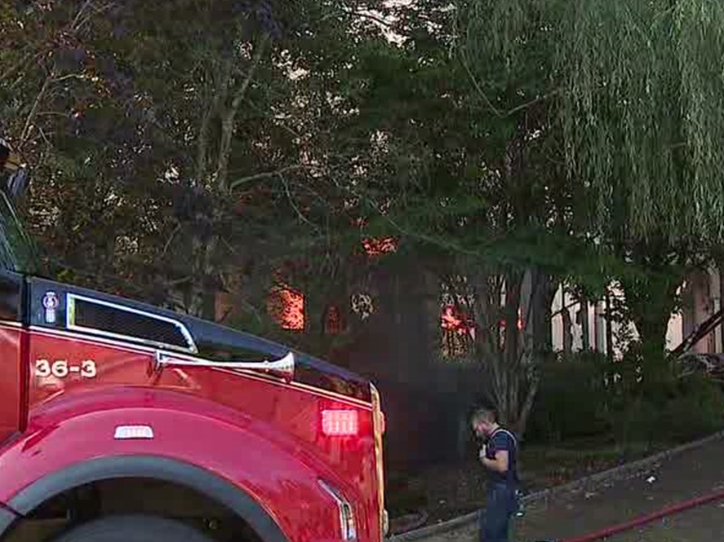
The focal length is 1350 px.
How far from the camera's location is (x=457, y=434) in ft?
58.1

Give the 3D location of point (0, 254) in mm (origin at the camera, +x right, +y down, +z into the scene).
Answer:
(-1608, -72, 6236)

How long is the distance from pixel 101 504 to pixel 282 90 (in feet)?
23.1

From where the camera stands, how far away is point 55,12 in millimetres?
9288

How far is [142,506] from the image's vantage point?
20.2 feet

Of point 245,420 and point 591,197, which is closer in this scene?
point 245,420

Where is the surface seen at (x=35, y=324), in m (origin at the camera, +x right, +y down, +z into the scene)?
(-1.44, 0.24, 6.16)

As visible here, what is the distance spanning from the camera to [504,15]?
13341 mm

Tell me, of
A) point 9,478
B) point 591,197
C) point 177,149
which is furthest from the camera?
point 591,197

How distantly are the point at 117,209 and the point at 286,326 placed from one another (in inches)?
125

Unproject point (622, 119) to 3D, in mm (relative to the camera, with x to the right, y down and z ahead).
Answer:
(2609, -1527, 13337)

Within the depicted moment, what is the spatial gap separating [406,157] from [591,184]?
227cm

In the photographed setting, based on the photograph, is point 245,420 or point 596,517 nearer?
point 245,420

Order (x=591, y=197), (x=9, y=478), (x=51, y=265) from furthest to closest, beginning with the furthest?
(x=591, y=197) > (x=51, y=265) > (x=9, y=478)

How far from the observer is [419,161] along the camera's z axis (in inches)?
512

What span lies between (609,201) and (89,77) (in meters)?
6.08

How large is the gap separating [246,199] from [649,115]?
13.4ft

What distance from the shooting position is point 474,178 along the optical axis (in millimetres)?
13989

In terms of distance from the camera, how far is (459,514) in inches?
560

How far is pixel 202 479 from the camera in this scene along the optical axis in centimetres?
584

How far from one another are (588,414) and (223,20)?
9.60 meters

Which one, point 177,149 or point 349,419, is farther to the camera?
point 177,149

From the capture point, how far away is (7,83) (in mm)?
9488
